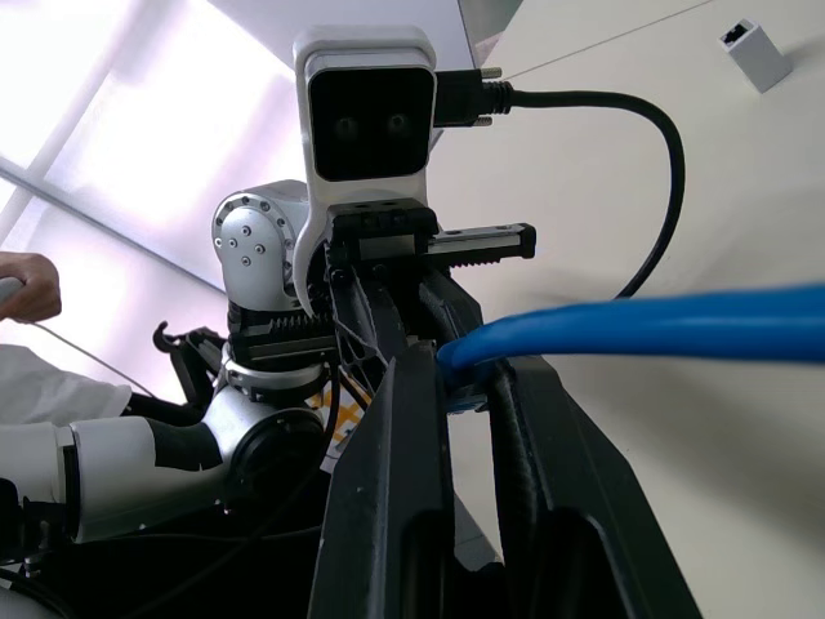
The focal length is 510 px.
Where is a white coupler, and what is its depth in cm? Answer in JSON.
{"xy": [754, 56], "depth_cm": 26.6}
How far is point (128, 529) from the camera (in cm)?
27.7
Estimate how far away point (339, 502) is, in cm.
6.1
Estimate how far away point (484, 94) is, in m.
0.172
